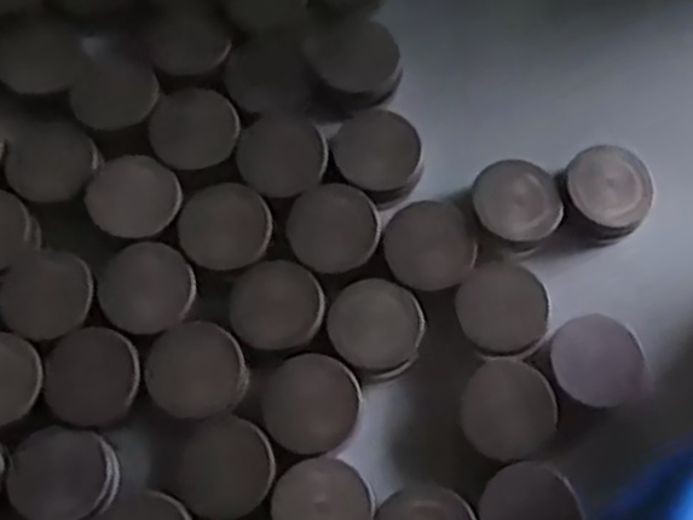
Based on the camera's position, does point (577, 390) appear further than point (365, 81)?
No

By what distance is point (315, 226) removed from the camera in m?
0.325

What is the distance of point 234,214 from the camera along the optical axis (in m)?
0.330

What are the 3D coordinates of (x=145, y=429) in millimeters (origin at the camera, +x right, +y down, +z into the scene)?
(-67, 57, 312)

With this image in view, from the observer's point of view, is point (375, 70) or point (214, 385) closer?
point (214, 385)

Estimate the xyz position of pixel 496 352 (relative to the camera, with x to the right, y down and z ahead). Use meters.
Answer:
(0.051, 0.032, 0.313)

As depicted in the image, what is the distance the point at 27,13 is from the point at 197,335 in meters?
0.149

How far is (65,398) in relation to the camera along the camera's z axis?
1.023 feet

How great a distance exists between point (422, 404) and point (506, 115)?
11.8 cm

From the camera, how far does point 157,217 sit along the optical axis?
331 millimetres

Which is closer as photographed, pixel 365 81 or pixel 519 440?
pixel 519 440

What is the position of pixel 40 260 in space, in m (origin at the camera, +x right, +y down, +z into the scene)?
(-0.107, 0.000, 0.329)

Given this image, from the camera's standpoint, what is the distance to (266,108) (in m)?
0.344

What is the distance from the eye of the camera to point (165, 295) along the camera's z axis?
12.71 inches

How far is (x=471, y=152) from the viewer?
1.131ft

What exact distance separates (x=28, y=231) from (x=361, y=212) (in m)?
0.119

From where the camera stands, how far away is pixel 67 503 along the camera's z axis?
0.300 metres

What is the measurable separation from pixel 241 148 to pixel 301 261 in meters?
0.050

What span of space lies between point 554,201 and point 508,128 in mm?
41

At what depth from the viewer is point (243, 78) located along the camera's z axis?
0.351m

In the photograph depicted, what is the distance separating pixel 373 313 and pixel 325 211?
41 mm
